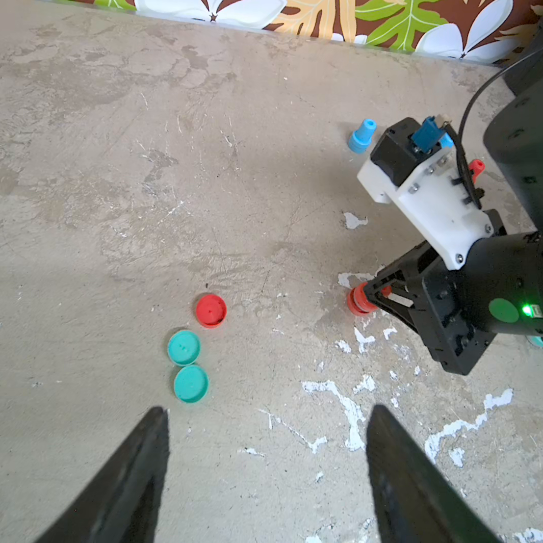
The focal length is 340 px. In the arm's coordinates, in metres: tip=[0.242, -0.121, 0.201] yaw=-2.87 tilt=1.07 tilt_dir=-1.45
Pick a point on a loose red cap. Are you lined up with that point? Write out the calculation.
Loose red cap: pixel (210, 311)
Going straight down, the gripper lands at: (205, 455)
Gap right in the picture ≈ -0.006 m
Gap up in the picture ≈ 0.100 m
Picture right, in the arm's axes = (cos(yaw), sin(yaw)) = (cos(-2.87), sin(-2.87)) = (-0.963, -0.268)
Picture up, in the arm's axes = (-sin(yaw), cos(yaw)) = (0.268, -0.963)
Move = gap right * picture right + gap up * picture up = -0.006 * (-0.963, -0.268) + 0.100 * (0.268, -0.963) = (0.033, -0.095) m
Goal = tip + move = (0.242, -0.121) + (0.033, -0.095) = (0.275, -0.216) m
Distance to move = sqrt(0.033^2 + (-0.095)^2) = 0.101 m
Lined up (within 0.02 m)? 0.101 >= 0.02, so no
